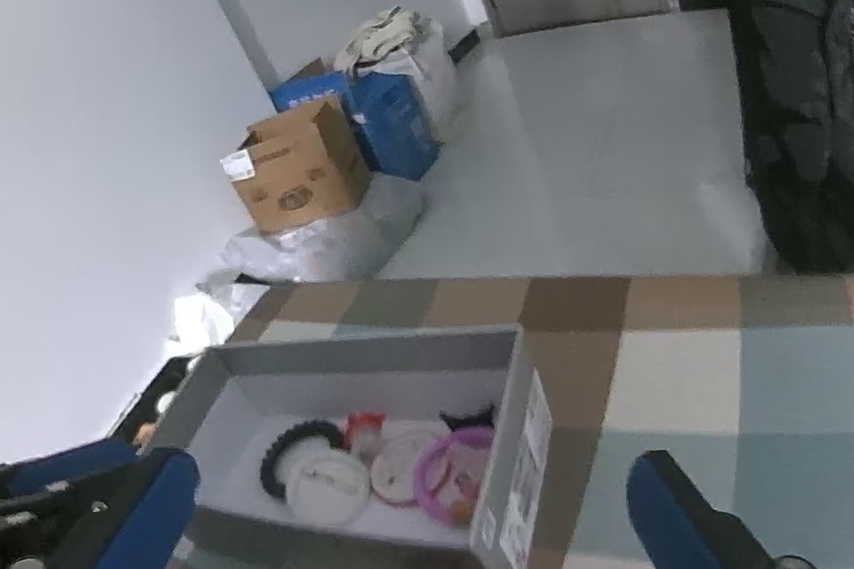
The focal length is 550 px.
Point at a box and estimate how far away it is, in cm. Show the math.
Location: (296, 170)
Opposite edges: (238, 193), (356, 144)
Apparent size = √((356 − 238)² + (193 − 144)²) = 128 px
Actual size ≈ 29.3 cm
Depth = focal length × actual size / apparent size = 550 × 29.3 / 128 = 125.9 cm
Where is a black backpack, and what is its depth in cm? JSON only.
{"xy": [841, 90], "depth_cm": 27.7}
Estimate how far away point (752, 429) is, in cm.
20.2
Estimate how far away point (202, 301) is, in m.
1.121
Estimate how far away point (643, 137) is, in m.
1.272
